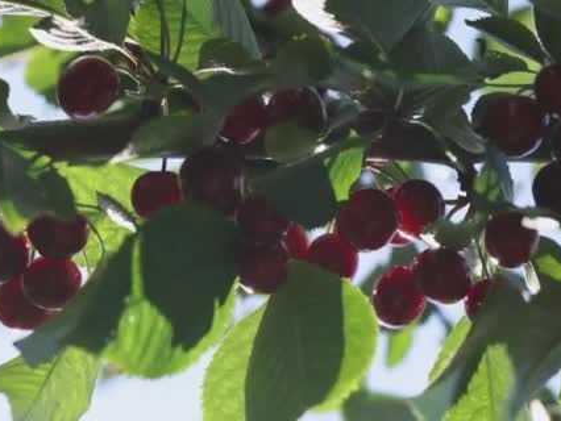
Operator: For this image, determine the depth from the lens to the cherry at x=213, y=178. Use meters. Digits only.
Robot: 0.673
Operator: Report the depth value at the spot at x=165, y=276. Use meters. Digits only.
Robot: 0.634
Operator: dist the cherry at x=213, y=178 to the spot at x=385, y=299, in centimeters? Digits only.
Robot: 12.3
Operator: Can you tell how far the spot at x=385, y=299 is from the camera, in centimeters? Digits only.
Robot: 77.5
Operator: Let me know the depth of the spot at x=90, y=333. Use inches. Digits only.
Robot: 23.8
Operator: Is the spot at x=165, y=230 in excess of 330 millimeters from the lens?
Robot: yep
